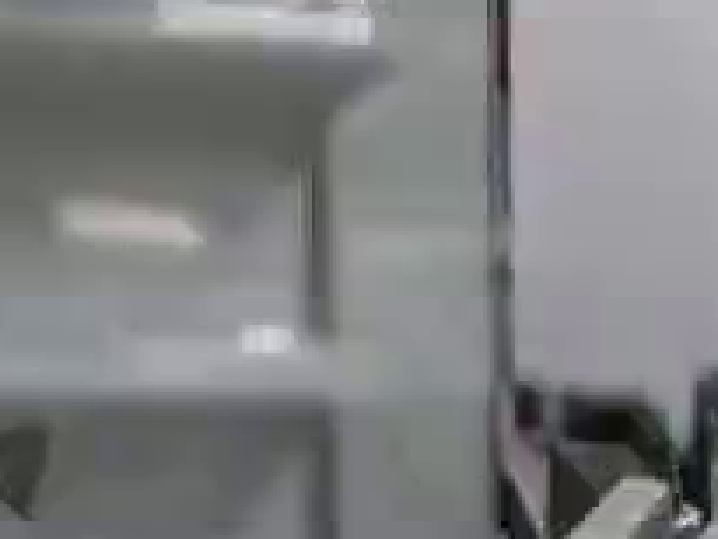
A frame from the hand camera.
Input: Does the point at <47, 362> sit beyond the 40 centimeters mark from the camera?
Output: yes
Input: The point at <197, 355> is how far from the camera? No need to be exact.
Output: From where the picture was taken, the point at <197, 355> is about 107 centimeters away.
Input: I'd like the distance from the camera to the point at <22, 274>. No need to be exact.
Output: The camera is separated from the point at <22, 274> by 140 centimeters.
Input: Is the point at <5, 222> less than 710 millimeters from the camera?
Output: no
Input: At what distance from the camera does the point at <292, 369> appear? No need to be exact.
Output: The distance between the lens and the point at <292, 369> is 110 centimeters.
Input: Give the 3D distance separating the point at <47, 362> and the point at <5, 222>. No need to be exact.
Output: Between the point at <47, 362> and the point at <5, 222>, the distance is 43 centimeters.
